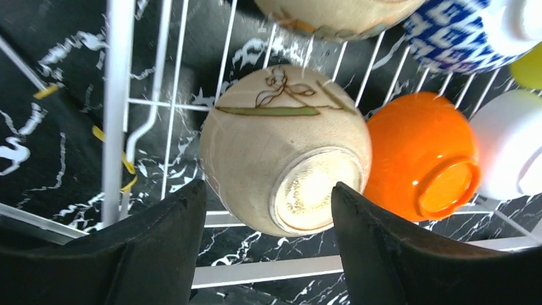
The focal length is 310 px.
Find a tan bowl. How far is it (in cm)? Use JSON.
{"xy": [285, 146], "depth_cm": 15.2}
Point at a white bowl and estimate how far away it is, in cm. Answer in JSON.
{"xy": [521, 127], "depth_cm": 25.4}
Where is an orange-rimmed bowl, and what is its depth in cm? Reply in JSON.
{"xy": [424, 175], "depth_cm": 21.6}
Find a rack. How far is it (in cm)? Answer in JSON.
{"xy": [245, 273], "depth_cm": 19.7}
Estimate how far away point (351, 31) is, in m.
0.153
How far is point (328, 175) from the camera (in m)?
0.159
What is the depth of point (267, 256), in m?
0.351
